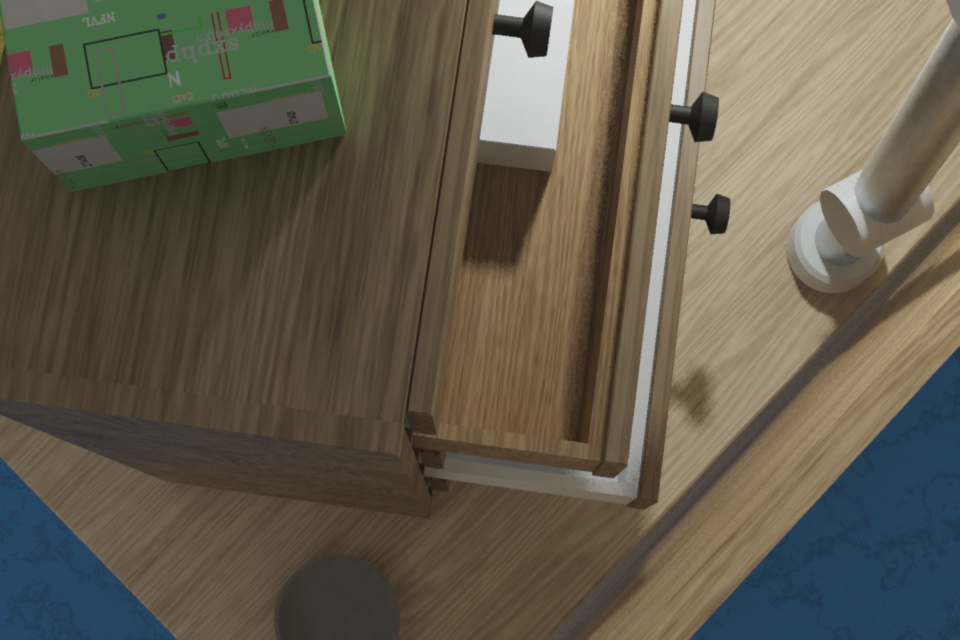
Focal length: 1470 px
The depth at point <39, 50> is 22.8 inches.
The depth at point <638, 559> is 45.6 inches.
The depth at point <126, 201> is 25.4 inches.
